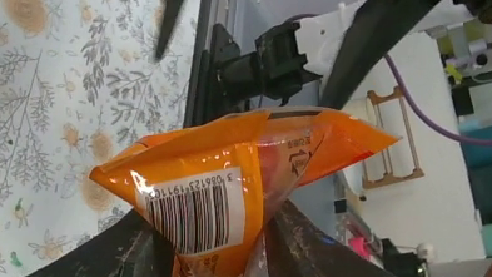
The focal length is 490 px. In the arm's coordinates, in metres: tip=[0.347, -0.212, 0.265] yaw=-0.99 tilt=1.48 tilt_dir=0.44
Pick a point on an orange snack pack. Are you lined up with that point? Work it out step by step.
Orange snack pack: pixel (209, 184)
Spot straight below the gripper: (218, 199)
Error right in the picture ≈ -0.027 m
Error up in the picture ≈ -0.010 m (as if seen from straight overhead; perspective puts the point's pixel above the landing spot)
Picture right, in the arm's axes = (cos(yaw), sin(yaw)) = (cos(-0.99), sin(-0.99)) = (0.549, -0.836)
Picture up, in the arm's axes = (-sin(yaw), cos(yaw)) = (0.836, 0.549)
Move = error right * picture right + error up * picture up = -0.027 * (0.549, -0.836) + (-0.010) * (0.836, 0.549) = (-0.023, 0.017) m
Target = tip + move = (0.347, -0.212) + (-0.023, 0.017) = (0.324, -0.195) m
Distance to move = sqrt((-0.023)^2 + 0.017^2) = 0.029 m
Lined up (within 0.02 m)? 0.029 >= 0.02, so no
